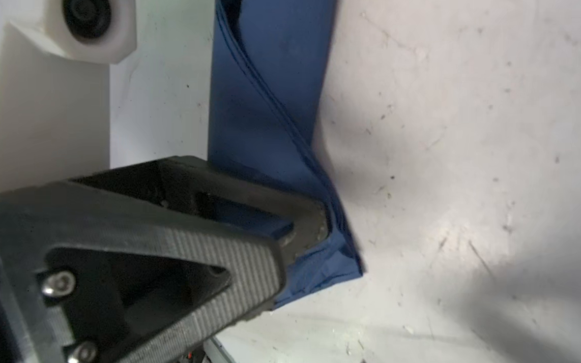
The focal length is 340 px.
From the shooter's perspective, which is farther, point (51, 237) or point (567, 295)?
point (51, 237)

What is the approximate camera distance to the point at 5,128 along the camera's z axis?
0.423 ft

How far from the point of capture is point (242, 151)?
15.7 cm

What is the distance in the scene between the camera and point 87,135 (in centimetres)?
15.0

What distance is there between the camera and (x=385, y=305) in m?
0.128

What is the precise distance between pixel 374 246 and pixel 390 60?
6.4 cm

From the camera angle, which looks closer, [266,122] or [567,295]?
[567,295]

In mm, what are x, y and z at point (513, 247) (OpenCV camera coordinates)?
(61, 17, 83)

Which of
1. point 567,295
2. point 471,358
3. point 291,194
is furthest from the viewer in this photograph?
point 291,194

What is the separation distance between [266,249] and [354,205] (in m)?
0.049

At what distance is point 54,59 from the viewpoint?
0.440 ft

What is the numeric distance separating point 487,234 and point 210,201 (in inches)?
4.73

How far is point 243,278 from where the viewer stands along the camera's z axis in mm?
100

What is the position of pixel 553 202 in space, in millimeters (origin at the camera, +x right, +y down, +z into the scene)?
(64, 5, 73)

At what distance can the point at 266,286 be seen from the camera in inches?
3.89

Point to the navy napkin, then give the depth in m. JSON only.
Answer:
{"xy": [274, 79], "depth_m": 0.140}

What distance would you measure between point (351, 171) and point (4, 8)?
0.117m

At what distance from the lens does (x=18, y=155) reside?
0.134 metres
